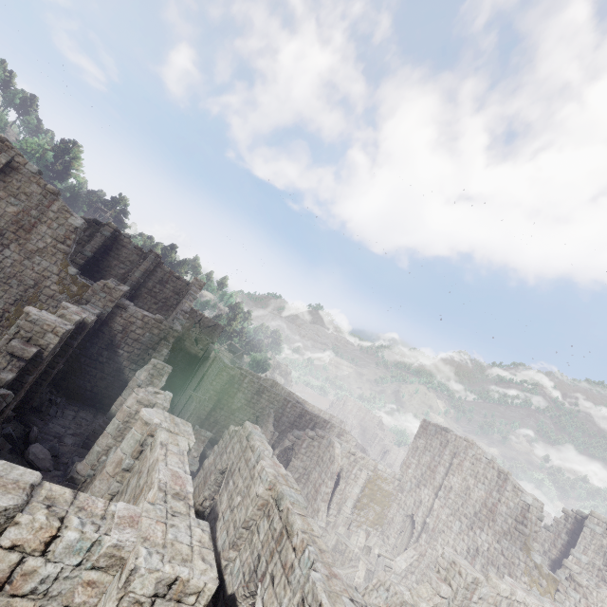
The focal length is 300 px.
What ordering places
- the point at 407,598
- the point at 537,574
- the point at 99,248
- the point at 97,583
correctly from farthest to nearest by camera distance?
the point at 99,248 > the point at 537,574 > the point at 407,598 > the point at 97,583

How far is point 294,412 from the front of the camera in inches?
1160

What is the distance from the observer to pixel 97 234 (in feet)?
90.2

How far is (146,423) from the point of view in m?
8.45

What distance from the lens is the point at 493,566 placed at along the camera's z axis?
20312 millimetres

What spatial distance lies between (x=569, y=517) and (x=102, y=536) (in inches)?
1429

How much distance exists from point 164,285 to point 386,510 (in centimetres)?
3065

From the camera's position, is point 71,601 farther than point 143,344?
No

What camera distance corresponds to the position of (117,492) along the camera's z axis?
7.93 metres

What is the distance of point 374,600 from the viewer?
463 inches

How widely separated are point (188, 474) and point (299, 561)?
3.42 metres

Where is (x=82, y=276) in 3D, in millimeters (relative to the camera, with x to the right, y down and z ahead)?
(-19243, -2359, 26484)

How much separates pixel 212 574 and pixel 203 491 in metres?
12.1

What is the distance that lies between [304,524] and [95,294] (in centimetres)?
1995

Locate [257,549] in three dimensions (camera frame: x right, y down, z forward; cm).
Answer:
(-134, 717, 884)

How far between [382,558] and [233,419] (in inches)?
591

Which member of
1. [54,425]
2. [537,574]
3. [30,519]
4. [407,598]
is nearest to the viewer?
[30,519]

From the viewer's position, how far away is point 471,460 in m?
25.2

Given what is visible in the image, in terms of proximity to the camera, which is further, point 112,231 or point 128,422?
point 112,231

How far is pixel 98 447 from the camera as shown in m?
12.6

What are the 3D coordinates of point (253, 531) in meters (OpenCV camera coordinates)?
(-1.56, 7.16, 9.53)

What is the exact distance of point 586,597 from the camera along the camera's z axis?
53.1 feet

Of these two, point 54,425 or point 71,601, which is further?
point 54,425
